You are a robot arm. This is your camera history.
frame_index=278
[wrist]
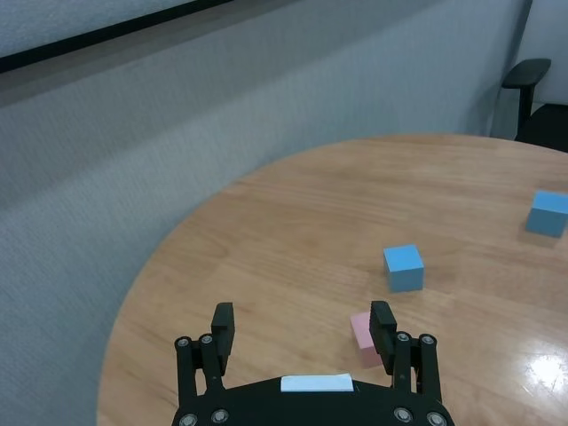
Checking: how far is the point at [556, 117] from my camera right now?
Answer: 1077 millimeters
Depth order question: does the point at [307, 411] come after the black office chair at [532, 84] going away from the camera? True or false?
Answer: False
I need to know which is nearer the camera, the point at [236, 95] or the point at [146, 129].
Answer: The point at [146, 129]
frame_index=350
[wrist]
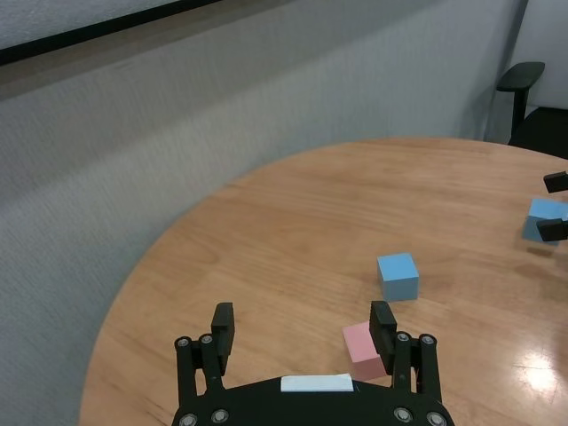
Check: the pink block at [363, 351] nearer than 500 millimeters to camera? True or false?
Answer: True
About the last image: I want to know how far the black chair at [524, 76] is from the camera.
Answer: 1001 millimeters
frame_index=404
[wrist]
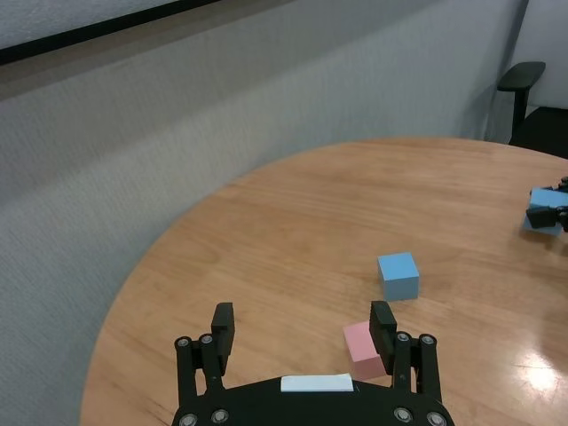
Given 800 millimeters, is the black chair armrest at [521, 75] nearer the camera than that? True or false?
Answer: False
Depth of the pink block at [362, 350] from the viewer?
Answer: 252 millimeters
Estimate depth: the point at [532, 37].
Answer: 1050 millimeters
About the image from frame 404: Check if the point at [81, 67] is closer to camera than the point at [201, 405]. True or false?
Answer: False
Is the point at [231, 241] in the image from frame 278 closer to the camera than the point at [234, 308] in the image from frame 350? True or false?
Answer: False
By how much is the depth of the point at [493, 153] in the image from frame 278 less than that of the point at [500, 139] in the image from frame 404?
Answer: 835 millimeters
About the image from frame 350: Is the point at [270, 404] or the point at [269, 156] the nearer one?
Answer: The point at [270, 404]
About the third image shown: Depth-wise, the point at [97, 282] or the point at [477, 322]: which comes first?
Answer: The point at [477, 322]
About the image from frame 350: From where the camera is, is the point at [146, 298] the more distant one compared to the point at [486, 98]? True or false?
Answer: False
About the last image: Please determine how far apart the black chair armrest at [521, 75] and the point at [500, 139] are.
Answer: 334 millimeters
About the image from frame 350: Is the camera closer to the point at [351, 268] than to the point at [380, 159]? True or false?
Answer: True
